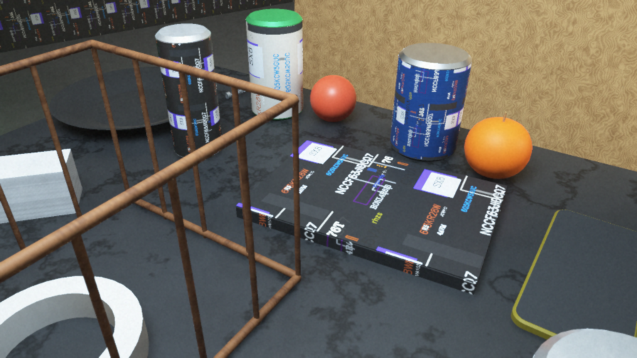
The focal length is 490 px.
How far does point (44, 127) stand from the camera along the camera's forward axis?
0.597 m

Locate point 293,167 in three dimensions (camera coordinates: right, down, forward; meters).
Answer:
(-0.016, -0.007, 0.326)

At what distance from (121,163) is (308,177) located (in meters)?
0.173

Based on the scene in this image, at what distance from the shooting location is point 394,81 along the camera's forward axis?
98.7 centimetres

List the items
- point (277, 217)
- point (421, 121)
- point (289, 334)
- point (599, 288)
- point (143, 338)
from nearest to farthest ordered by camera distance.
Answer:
point (143, 338), point (289, 334), point (599, 288), point (277, 217), point (421, 121)

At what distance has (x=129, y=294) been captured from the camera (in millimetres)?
337

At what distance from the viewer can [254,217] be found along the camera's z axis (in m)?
0.441

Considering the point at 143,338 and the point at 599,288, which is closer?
the point at 143,338

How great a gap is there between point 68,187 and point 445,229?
12.44 inches

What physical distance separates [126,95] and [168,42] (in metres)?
0.240

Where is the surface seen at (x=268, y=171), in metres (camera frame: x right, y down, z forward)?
(-0.052, -0.008, 0.518)

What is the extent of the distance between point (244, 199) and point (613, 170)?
42.9 centimetres

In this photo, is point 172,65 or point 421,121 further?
point 421,121

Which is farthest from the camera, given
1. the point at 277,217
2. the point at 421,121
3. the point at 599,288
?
the point at 421,121

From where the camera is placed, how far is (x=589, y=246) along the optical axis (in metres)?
0.409

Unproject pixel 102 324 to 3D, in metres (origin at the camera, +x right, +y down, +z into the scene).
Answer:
(-0.096, 0.065, 0.220)

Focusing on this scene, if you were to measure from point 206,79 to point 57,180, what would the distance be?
0.195 metres

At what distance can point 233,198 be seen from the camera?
0.476 metres

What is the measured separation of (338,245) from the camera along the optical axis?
411 mm

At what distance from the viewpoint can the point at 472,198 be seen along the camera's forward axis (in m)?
0.458

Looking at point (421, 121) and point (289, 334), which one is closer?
point (289, 334)

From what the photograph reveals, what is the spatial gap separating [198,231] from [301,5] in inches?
28.48

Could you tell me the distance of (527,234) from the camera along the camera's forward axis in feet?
1.423
